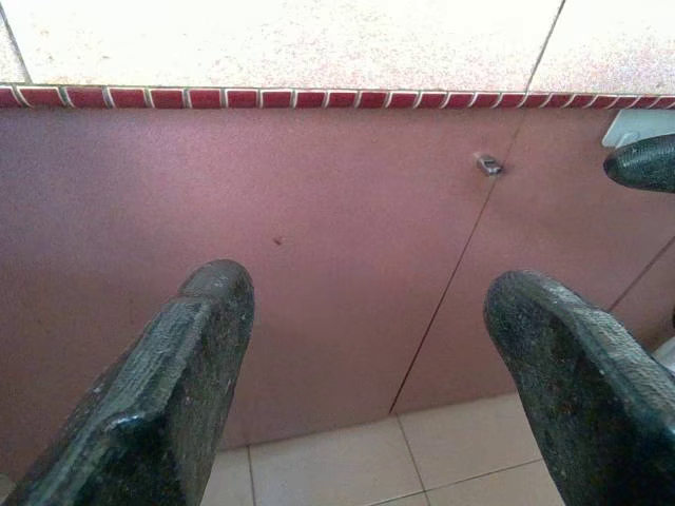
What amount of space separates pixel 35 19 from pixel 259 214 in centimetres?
20.7

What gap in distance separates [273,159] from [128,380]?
0.293 metres

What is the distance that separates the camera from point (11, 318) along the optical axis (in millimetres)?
393

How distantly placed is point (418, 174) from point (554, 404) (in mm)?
328

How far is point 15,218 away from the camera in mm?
319

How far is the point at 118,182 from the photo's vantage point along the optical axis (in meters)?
0.318

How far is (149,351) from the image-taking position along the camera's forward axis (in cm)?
6.5

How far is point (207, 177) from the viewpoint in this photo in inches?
13.19

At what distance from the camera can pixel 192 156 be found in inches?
12.50

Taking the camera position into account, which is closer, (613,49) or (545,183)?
(613,49)

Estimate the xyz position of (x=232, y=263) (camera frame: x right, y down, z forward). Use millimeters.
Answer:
(-26, 3, 102)

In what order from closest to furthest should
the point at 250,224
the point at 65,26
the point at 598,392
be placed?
the point at 598,392 < the point at 65,26 < the point at 250,224

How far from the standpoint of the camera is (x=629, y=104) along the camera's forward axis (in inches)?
13.06

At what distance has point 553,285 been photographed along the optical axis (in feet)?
0.284

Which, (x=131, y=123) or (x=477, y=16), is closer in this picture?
(x=477, y=16)

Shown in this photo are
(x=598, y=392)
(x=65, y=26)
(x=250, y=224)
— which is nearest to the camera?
(x=598, y=392)

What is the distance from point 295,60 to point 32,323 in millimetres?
363

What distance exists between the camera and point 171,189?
33.4 cm

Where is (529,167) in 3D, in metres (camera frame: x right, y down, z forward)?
(0.187, -0.083, 0.418)

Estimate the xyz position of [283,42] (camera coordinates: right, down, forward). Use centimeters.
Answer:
(-3.2, -11.4, 23.2)

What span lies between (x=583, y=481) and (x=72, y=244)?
1.268 feet

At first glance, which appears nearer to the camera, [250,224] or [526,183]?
[250,224]

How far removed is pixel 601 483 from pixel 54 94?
274 millimetres
